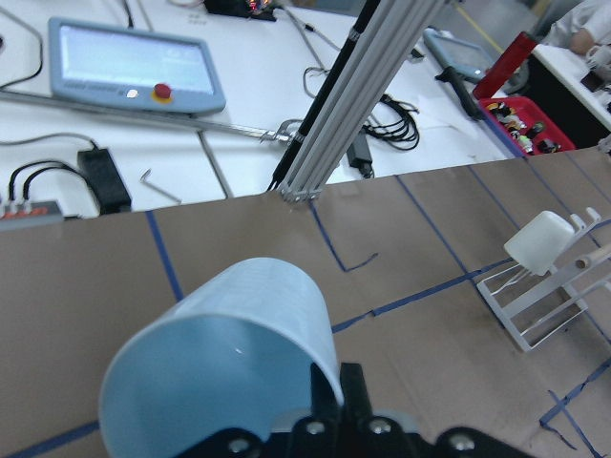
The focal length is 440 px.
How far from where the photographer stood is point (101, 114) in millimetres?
845

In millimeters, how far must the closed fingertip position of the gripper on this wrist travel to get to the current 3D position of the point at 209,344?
65

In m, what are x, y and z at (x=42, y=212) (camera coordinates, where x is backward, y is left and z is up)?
(-0.658, 0.395, 0.028)

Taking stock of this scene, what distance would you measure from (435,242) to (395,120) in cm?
57.2

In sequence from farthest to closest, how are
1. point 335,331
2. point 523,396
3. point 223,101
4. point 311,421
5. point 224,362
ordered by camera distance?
1. point 223,101
2. point 523,396
3. point 335,331
4. point 224,362
5. point 311,421

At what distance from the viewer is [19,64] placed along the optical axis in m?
0.885

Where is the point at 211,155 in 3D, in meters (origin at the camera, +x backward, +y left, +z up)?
(-0.905, 0.197, 0.155)

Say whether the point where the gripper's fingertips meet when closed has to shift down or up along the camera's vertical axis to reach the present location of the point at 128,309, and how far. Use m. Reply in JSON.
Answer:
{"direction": "down", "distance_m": 0.039}

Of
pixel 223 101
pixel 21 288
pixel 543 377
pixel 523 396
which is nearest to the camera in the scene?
pixel 21 288

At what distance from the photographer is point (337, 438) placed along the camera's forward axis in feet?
0.364

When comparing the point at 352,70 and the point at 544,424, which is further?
the point at 544,424

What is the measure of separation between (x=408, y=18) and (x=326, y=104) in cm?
14.2

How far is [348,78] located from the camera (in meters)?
0.542

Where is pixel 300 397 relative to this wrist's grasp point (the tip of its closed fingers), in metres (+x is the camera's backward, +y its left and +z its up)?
(-0.024, 0.016, -0.012)

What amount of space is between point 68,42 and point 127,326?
718mm

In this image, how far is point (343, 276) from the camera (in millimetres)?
704

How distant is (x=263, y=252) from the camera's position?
67.3cm

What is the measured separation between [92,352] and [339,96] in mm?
418

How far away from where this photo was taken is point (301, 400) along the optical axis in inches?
7.23

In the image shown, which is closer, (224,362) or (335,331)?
(224,362)

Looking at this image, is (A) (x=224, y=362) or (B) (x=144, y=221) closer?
(A) (x=224, y=362)

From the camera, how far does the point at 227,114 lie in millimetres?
1030

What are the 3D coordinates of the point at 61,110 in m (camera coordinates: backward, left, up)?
(-0.806, 0.449, 0.220)

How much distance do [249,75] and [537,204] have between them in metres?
0.821

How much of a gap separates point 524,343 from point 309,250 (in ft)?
1.282

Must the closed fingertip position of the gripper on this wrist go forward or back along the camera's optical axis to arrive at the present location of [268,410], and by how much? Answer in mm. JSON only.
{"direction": "forward", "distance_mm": 22}

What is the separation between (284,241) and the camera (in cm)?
70.7
